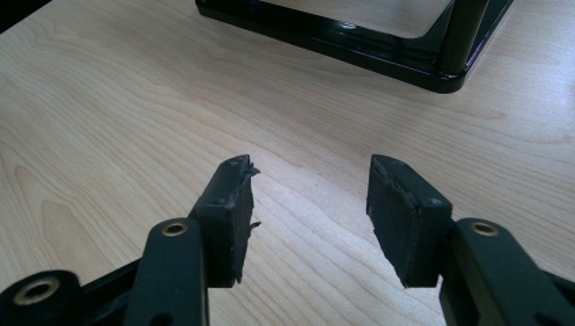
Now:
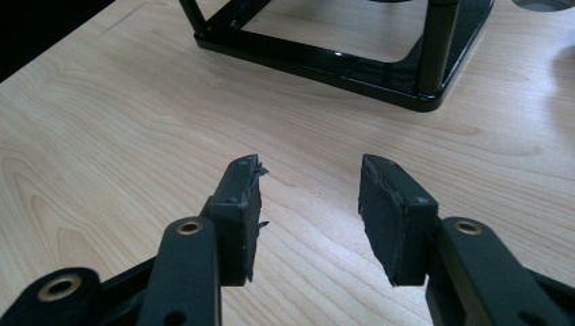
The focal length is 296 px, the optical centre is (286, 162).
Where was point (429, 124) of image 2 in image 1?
[449, 106]
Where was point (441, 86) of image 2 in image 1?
[465, 66]
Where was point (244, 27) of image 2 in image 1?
out of view
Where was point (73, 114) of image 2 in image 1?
[63, 81]
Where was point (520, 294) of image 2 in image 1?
on the gripper
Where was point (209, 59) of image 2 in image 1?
[211, 27]
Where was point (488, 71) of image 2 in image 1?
[515, 52]
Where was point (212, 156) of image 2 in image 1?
[212, 131]
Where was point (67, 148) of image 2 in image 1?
[55, 117]
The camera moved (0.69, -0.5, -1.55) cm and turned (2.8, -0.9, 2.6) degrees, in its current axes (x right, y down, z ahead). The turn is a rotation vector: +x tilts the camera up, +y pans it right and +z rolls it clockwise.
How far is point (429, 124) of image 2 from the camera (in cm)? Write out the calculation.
Same point in image 1: (449, 106)
Lens distortion: small
With the camera's turn undone = (449, 106) rotated by (-2.8, 0.9, -2.6) degrees = (451, 113)
Parallax in x = 451 − 429 = 22 px
Pixels from centre = 451 − 286 = 165 px
Depth = (focal length × move right − pixels from centre × move ahead) ÷ parallax = (296 × 0.69 − 165 × (-1.55)) ÷ 22 = (204.24 − (-255.75)) ÷ 22 = 459.99 ÷ 22 = 20.9 cm
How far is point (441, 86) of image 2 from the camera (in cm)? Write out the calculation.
Same point in image 1: (465, 66)
Lens distortion: small
With the camera's turn undone = (465, 66) rotated by (-2.8, 0.9, -2.6) degrees = (464, 73)
Parallax in x = 464 − 441 = 23 px
Pixels from centre = 464 − 286 = 178 px
Depth = (focal length × move right − pixels from centre × move ahead) ÷ parallax = (296 × 0.69 − 178 × (-1.55)) ÷ 23 = (204.24 − (-275.9)) ÷ 23 = 480.14 ÷ 23 = 20.9 cm
